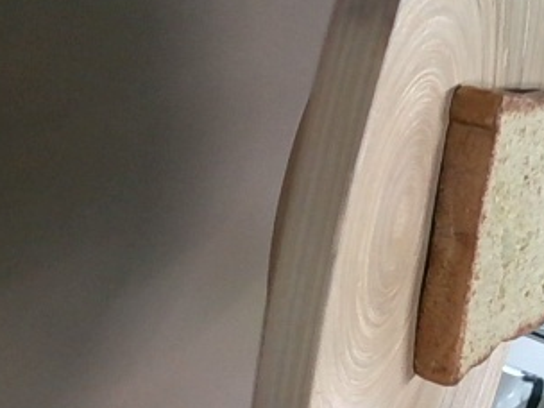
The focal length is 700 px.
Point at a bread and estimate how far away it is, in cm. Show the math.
Location: (527, 161)
Opposite edges: (497, 345), (536, 92)
Size in the image = √((536 - 497)² + (345 - 92)²) = 256 px
Actual size ≈ 9.4 cm
Depth = focal length × actual size / size in the image = 700 × 9.4 / 256 = 25.7 cm
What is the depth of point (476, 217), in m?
0.222
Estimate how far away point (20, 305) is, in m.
0.284
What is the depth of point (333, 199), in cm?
12.3
